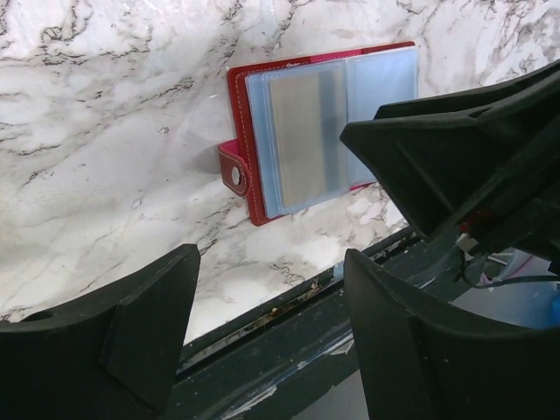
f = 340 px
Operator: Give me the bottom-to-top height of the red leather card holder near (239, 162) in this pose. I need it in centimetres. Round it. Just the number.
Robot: 5
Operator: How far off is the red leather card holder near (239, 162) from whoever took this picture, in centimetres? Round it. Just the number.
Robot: 18
